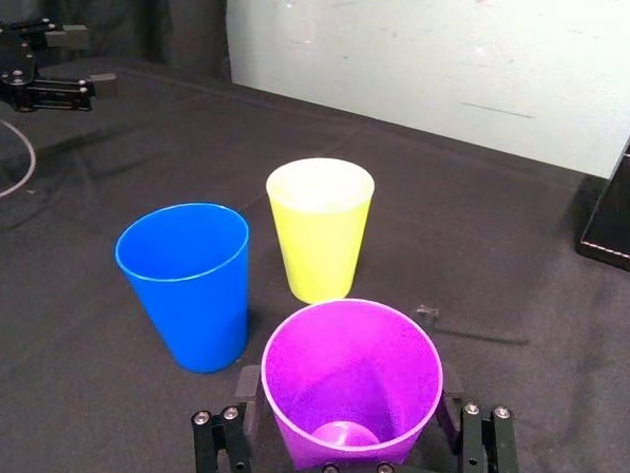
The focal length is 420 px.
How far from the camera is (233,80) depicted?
1043 mm

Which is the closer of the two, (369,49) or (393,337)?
(393,337)

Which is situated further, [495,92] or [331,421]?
[495,92]

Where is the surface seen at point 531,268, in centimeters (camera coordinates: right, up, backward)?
(16.3, -2.4, -30.8)

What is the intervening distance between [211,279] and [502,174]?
344 mm

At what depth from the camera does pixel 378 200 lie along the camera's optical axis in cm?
38.5

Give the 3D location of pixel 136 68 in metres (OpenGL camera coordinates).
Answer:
(-0.311, 0.294, -0.729)

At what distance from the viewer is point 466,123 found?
73.8cm

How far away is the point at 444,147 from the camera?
1.551ft

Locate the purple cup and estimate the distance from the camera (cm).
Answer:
(350, 376), 18.3 cm

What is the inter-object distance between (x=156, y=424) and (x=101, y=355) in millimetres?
64

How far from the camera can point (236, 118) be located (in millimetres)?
546

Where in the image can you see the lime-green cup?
(319,227)

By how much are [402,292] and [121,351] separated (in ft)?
0.607

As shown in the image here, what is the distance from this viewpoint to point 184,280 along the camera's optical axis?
18.1cm

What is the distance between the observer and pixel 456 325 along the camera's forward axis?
0.265m

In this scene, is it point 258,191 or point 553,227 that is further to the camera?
point 258,191

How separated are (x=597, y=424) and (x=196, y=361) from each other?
215mm

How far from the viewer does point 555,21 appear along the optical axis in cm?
59.0

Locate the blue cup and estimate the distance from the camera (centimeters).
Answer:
(187, 283), 18.2 centimeters
